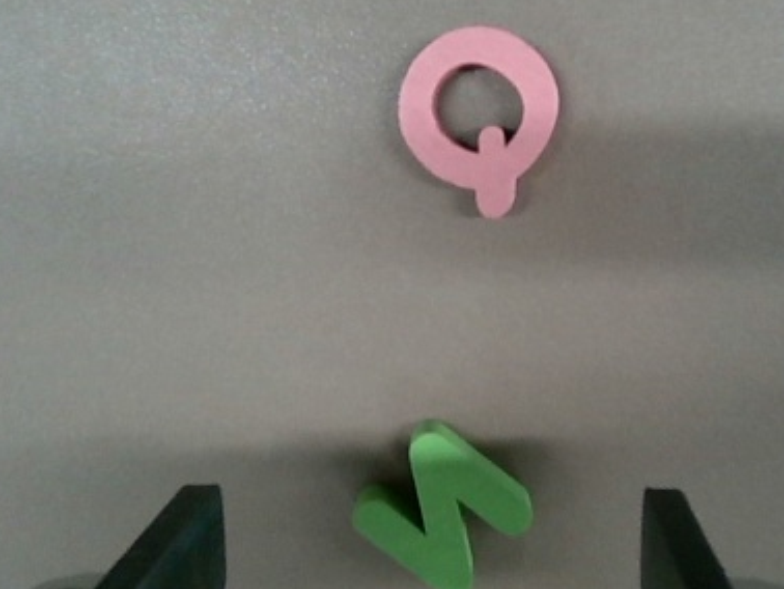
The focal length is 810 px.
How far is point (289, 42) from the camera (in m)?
0.172
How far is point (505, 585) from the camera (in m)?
0.190
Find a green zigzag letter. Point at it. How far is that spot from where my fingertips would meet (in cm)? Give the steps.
Where the fingertips would meet: at (431, 540), depth: about 16.4 cm
Green zigzag letter: at (455, 475), depth: about 17.7 cm
Ahead = object depth - fingertip depth = 17.7 - 16.4 = 1.3 cm
Right of the fingertips: about 0.5 cm
Down from the fingertips: about -1.0 cm
Total distance = sqrt(ahead^2 + right^2 + down^2) = sqrt(1.3^2 + 0.5^2 + (-1.0)^2) = 1.7 cm
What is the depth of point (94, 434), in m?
0.185
